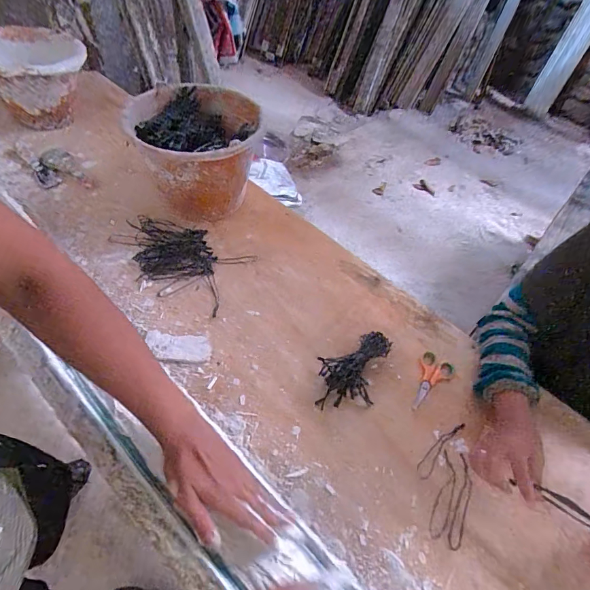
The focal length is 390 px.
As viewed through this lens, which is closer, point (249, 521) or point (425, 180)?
point (249, 521)

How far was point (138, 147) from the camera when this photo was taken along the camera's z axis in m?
0.683

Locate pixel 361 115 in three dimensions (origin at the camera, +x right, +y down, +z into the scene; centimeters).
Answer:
(45.8, -124.3, 267.4)

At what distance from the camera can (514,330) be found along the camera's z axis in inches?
26.94

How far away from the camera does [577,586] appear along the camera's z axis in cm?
51.2

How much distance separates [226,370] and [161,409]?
0.664 ft

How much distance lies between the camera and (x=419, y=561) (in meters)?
0.508

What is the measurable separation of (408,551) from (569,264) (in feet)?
1.762

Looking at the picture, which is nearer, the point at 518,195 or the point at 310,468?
the point at 310,468

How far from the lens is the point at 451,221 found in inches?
86.54

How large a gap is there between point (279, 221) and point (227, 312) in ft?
0.911

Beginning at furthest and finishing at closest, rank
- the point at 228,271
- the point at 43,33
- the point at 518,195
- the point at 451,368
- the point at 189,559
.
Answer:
the point at 518,195
the point at 43,33
the point at 228,271
the point at 451,368
the point at 189,559

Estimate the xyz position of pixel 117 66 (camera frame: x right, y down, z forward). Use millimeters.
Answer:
(-608, -786, 1329)

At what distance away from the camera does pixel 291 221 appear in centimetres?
89.7

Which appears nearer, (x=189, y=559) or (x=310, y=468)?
(x=189, y=559)

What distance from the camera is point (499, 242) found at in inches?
80.10

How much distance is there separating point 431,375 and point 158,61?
3.915ft

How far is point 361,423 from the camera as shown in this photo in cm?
61.4

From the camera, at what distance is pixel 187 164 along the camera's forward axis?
0.688 metres

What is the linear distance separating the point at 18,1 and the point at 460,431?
1522mm

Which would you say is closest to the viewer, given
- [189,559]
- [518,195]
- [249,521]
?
[249,521]

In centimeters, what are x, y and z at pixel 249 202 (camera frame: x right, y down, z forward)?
(-10.4, -21.4, 89.1)

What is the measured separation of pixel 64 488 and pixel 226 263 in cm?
57.7
